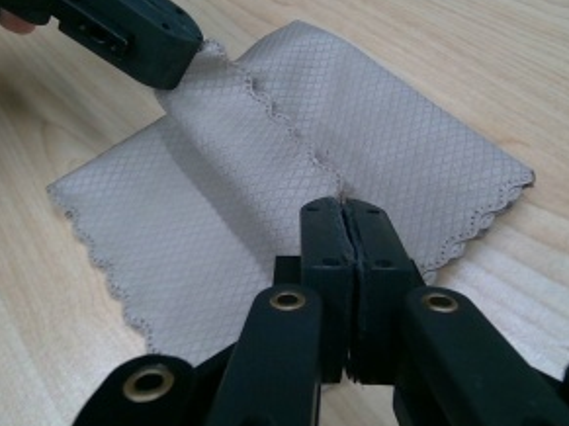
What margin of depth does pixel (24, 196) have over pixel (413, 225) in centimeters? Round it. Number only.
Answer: 5
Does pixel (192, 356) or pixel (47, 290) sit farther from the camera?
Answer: pixel (47, 290)
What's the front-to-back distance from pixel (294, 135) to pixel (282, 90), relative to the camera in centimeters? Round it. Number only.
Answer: 3
